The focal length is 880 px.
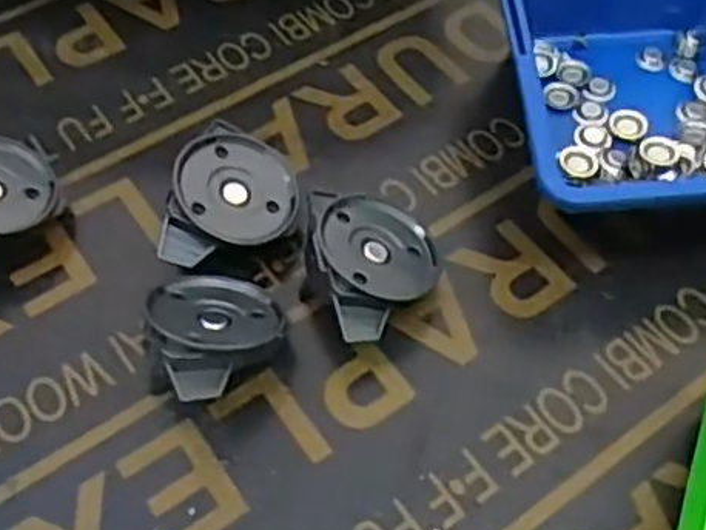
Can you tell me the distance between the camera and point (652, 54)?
36.3 cm

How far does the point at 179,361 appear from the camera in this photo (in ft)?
0.829

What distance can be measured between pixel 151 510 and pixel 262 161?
0.403ft

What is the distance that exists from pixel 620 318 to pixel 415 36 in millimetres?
153

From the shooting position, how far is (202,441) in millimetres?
268

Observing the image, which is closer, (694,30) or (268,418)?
(268,418)

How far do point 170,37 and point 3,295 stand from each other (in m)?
0.134

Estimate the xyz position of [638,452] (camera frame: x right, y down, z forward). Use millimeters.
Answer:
(87, 57, 267)

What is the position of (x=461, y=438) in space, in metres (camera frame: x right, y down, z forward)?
(0.033, 0.053, 0.270)

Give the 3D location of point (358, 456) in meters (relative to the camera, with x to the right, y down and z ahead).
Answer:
(0.002, 0.058, 0.267)

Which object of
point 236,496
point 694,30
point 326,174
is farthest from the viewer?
point 694,30

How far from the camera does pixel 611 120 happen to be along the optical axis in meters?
0.339

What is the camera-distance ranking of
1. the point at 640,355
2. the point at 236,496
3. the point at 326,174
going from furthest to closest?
the point at 326,174, the point at 640,355, the point at 236,496

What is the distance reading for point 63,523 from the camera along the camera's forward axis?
0.836ft

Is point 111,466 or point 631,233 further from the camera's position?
point 631,233

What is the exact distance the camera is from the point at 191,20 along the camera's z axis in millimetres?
377

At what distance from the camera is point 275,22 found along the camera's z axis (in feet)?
1.230

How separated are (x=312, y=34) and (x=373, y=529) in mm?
211

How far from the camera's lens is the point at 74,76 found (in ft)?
1.175

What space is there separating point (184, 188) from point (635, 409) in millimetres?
162

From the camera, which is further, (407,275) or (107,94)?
(107,94)

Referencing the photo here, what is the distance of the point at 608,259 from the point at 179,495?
163 mm

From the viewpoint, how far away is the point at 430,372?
0.928 feet
